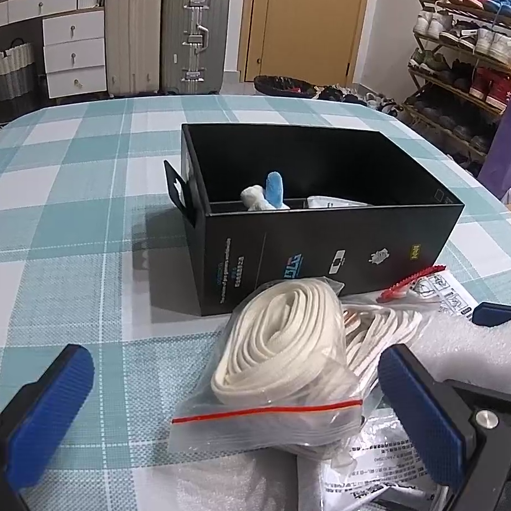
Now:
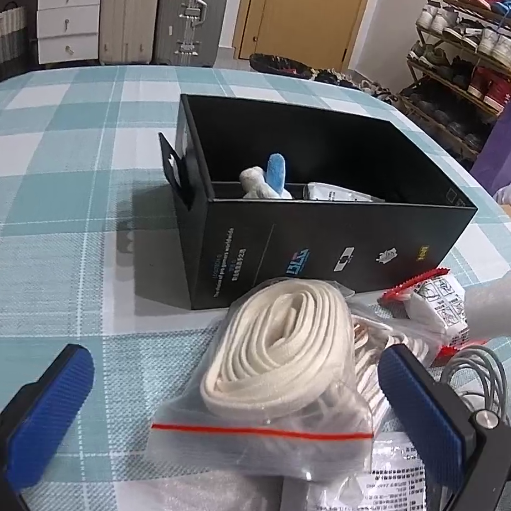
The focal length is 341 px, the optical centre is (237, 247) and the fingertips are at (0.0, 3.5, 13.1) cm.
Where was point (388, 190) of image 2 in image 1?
[382, 196]
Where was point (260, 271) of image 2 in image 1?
[259, 277]
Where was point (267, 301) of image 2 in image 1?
[265, 301]
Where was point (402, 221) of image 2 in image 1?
[392, 222]
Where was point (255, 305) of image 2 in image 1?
[254, 306]
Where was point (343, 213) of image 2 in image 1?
[333, 219]
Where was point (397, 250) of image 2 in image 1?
[388, 251]
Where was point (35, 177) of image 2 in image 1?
[55, 206]
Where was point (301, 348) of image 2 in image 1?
[294, 337]
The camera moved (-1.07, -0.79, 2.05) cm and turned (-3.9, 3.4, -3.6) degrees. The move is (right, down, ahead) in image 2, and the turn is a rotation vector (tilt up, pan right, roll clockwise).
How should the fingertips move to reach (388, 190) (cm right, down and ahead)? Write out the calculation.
In image 1: (382, 196)
Lens distortion: large, but it has little effect on this depth
Corrected for the turn = (382, 196) rotated by (3.9, -3.4, 3.6) degrees = (364, 182)
Parallax in x = 364 − 388 = -24 px
Pixels from centre = 364 − 237 = 127 px
Depth = (focal length × move right − pixels from centre × move ahead) / parallax = (341 × (-1.07) − 127 × 2.05) / (-24) = (-364.87 − 260.35) / (-24) = -625.22 / (-24) = 26.1 cm
Right of the camera ≈ 12.6 cm
Down from the camera ≈ -4.7 cm
Offset = (right, down, depth) − fingertips = (12.6, -4.7, 26.1) − (0.0, 3.5, 13.1) = (12.6, -8.2, 13.0) cm
Between the fingers? no
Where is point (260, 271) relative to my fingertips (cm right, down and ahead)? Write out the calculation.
In image 1: (259, 277)
Lens distortion: small
Corrected for the turn = (259, 277) rotated by (3.9, -3.4, 3.6) degrees = (238, 254)
Parallax in x = 238 − 260 = -22 px
Pixels from centre = 238 − 237 = 1 px
Depth = (focal length × move right − pixels from centre × move ahead) / parallax = (341 × (-1.07) − 1 × 2.05) / (-22) = (-364.87 − 2.05) / (-22) = -366.92 / (-22) = 16.7 cm
Right of the camera = (x − centre x) × depth / focal length = (260 − 237) × 16.7 / 341 = 1.1 cm
Down from the camera = (y − centre y) × depth / focal length = (271 − 247) × 16.7 / 341 = 1.2 cm
Offset = (right, down, depth) − fingertips = (1.1, 1.2, 16.7) − (0.0, 3.5, 13.1) = (1.1, -2.3, 3.6) cm
Between the fingers? no
